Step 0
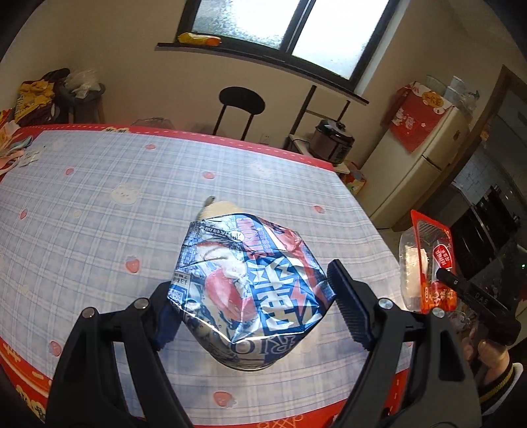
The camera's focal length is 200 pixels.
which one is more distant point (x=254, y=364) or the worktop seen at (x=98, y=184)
worktop seen at (x=98, y=184)
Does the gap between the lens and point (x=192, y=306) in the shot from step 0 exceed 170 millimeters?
no
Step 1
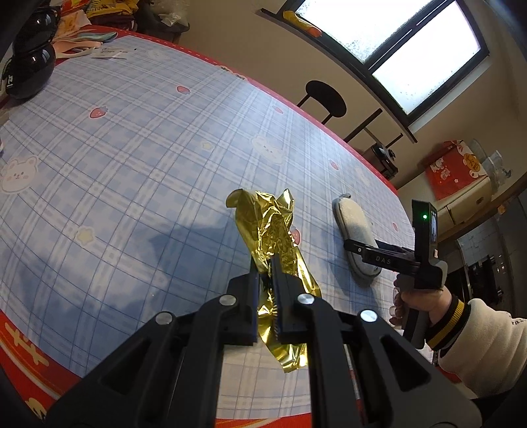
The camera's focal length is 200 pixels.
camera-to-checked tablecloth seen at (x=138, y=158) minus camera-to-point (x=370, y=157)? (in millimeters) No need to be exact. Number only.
-1038
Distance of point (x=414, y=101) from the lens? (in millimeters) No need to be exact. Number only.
1190
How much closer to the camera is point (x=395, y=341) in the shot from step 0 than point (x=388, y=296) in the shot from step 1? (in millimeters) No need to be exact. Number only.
272
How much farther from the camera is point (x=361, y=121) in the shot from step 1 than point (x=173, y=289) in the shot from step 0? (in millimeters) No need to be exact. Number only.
1217
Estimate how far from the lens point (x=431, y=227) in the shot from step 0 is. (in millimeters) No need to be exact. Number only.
230
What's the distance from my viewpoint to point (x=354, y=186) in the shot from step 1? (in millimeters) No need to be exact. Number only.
450
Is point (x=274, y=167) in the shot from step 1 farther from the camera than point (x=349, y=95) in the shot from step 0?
no
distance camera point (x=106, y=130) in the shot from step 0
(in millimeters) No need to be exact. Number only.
426
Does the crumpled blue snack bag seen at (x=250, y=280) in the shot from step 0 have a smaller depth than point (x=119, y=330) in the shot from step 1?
yes
